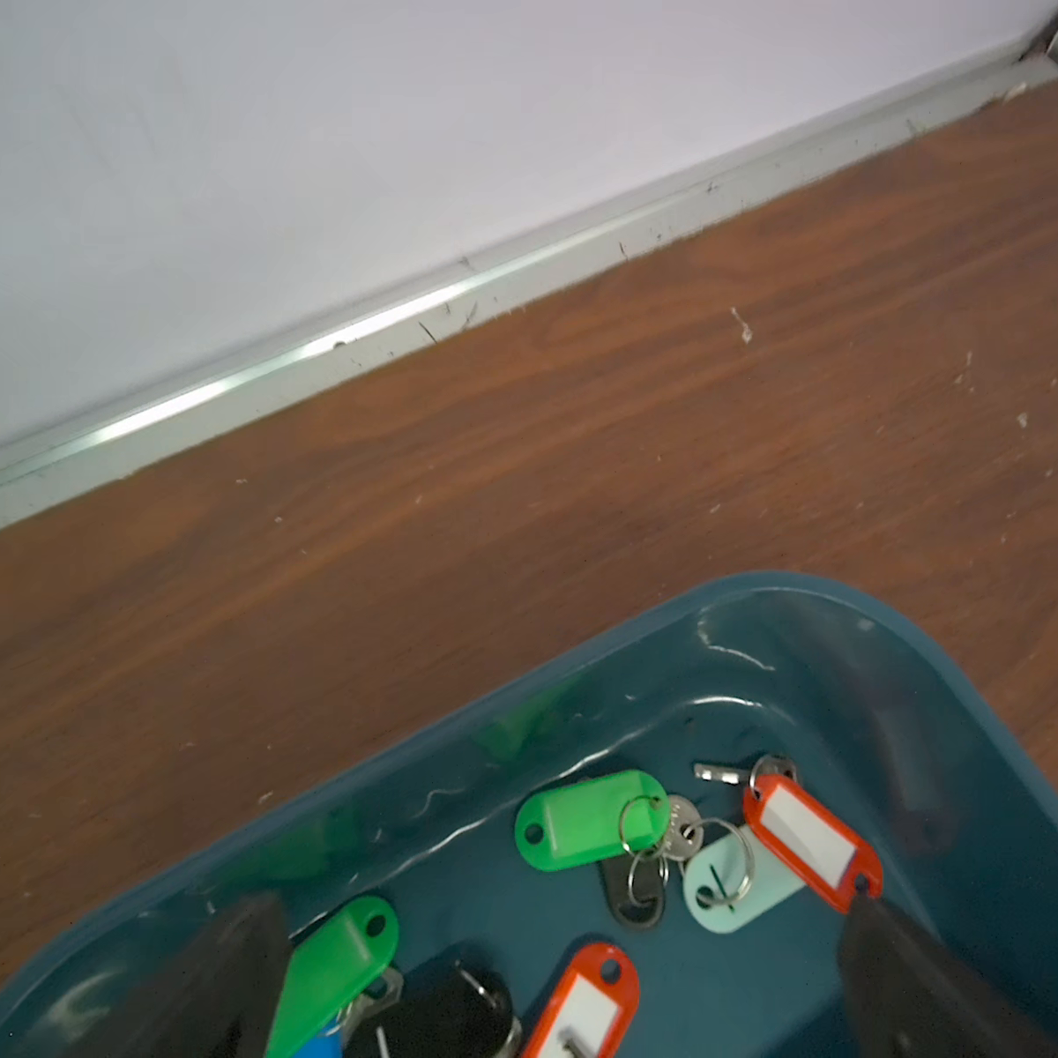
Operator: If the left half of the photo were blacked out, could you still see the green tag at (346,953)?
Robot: no
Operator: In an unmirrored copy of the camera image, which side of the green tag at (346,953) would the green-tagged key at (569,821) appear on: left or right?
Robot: right
